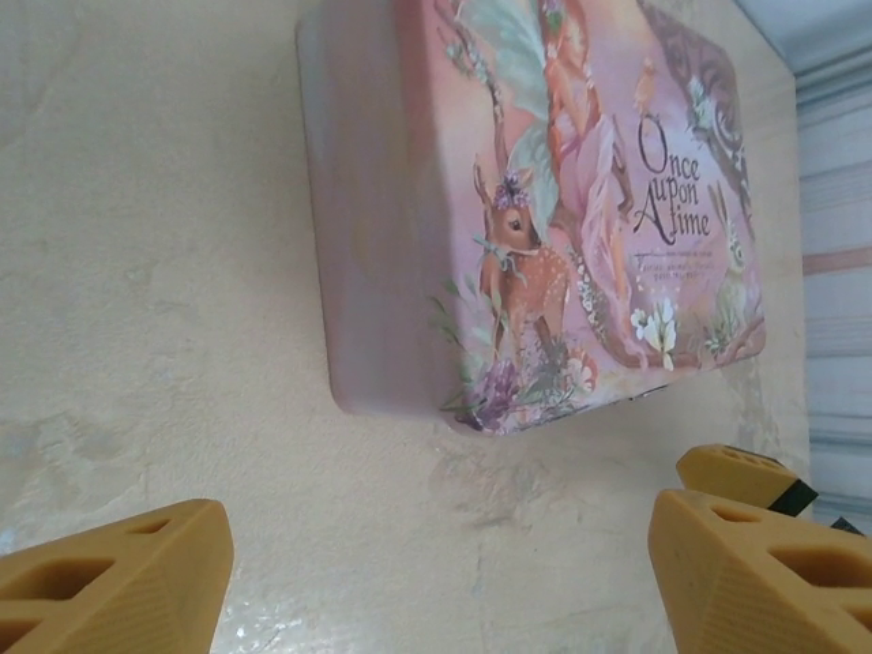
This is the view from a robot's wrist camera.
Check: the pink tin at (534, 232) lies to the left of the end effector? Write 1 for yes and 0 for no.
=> 0
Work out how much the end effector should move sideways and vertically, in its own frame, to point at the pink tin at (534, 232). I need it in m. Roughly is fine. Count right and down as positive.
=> [0.03, -0.02]
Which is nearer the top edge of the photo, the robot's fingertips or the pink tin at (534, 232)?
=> the pink tin at (534, 232)
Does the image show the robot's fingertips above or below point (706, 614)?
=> above
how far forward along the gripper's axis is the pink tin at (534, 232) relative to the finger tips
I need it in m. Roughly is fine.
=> 0.11
